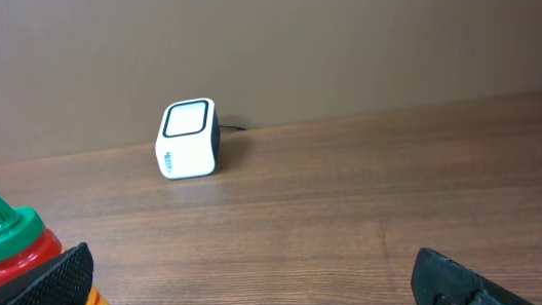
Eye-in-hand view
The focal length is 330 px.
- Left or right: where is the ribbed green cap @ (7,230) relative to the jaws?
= left
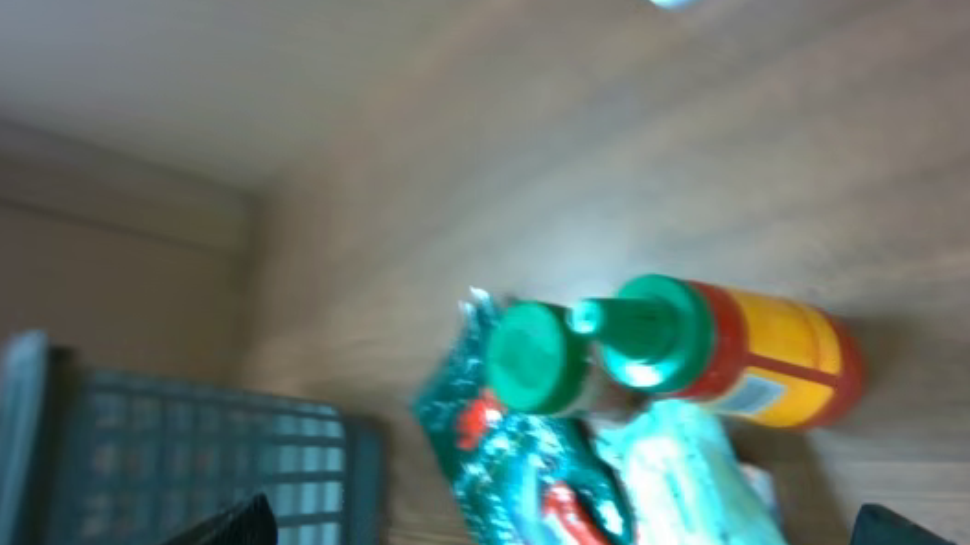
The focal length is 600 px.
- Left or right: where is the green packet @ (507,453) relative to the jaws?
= left
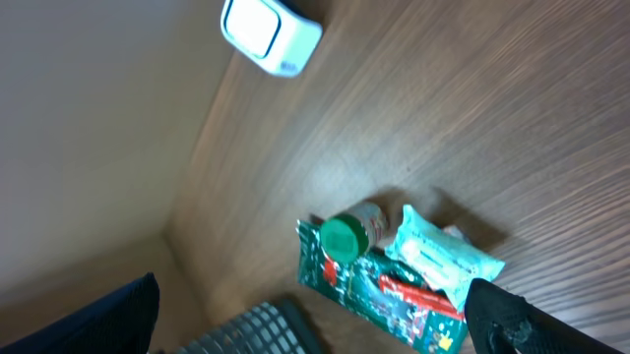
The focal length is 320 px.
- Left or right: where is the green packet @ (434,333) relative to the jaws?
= right
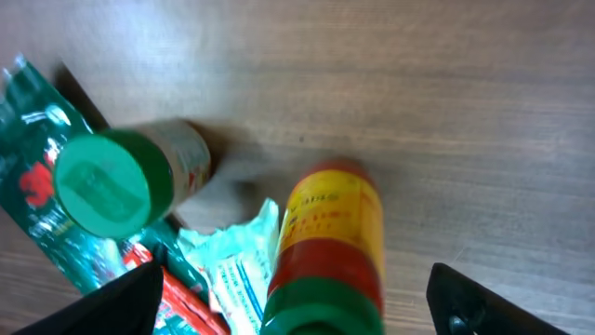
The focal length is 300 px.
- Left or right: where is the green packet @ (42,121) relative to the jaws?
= left
